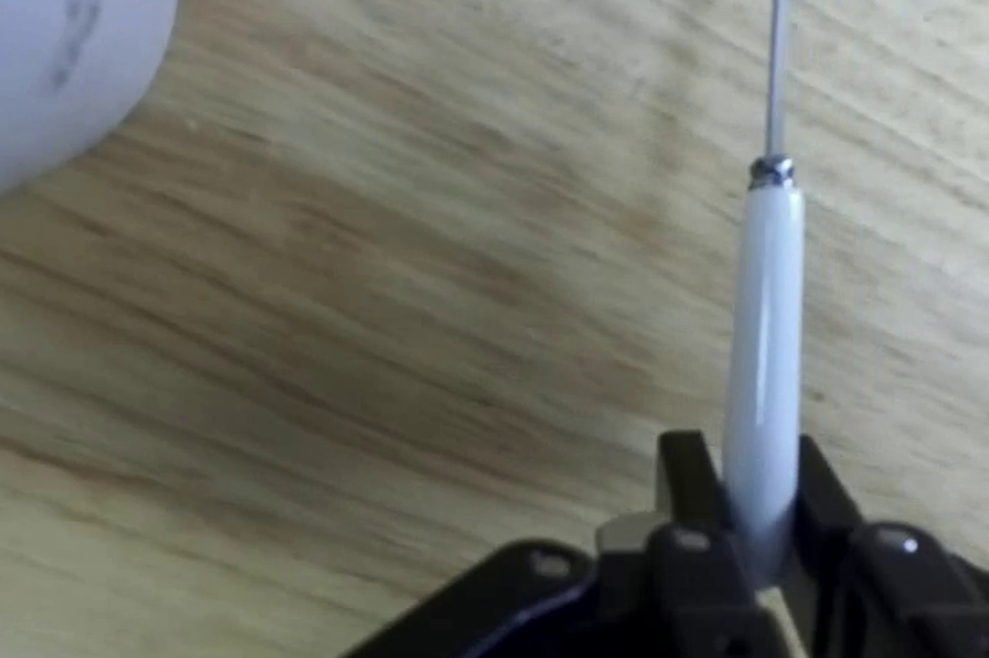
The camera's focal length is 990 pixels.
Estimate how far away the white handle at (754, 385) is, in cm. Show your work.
Actual size ≈ 1.1 cm
Opposite edges: (729, 384), (799, 387)
Size in the image = √((799 − 729)² + (387 − 384)²) = 70 px
Depth = focal length × actual size ÷ size in the image = 990 × 1.1 ÷ 70 = 15.6 cm
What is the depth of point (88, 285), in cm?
16.5
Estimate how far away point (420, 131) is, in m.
0.170
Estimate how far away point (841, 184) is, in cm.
18.8
